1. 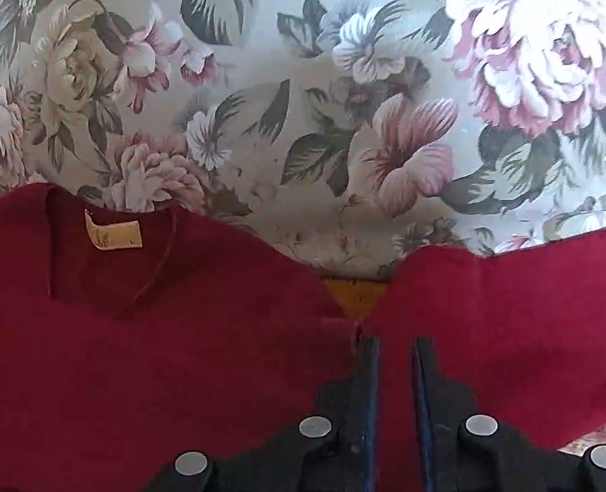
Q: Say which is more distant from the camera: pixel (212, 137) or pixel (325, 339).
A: pixel (212, 137)
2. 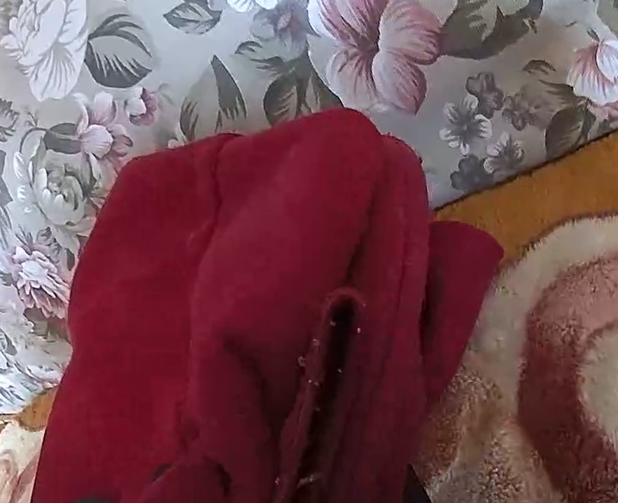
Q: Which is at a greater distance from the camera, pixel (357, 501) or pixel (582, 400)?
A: pixel (582, 400)
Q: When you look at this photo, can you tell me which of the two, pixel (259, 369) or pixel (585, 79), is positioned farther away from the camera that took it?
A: pixel (585, 79)
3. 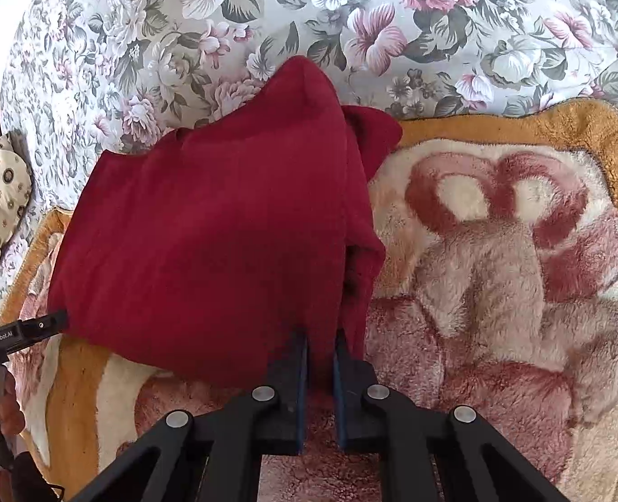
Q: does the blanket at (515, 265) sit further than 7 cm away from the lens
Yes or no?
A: yes
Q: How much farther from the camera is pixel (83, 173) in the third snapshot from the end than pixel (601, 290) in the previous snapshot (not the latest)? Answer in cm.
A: 11.1 cm
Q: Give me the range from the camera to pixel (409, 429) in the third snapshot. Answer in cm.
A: 5.8 cm
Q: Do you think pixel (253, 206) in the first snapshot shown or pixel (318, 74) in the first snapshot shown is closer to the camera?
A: pixel (318, 74) in the first snapshot shown
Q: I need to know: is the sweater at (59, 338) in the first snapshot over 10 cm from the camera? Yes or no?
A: yes
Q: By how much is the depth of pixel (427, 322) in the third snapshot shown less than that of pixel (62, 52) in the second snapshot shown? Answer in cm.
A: 12.8 cm
